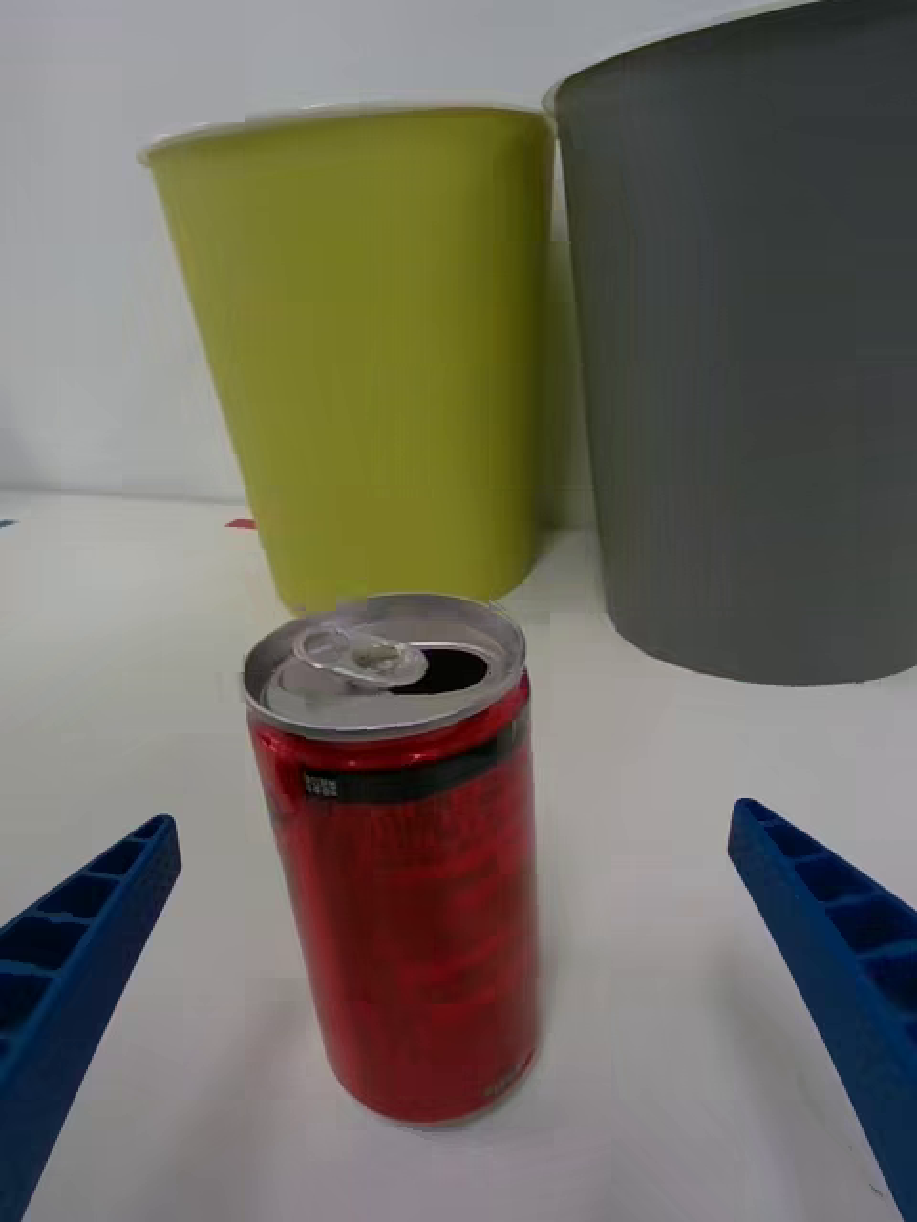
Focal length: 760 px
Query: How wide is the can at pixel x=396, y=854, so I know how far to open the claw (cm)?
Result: About 4.8 cm.
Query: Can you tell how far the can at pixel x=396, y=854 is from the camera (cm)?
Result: 12.7 cm from the camera.
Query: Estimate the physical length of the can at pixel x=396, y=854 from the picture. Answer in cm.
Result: I make the can at pixel x=396, y=854 about 11.2 cm.
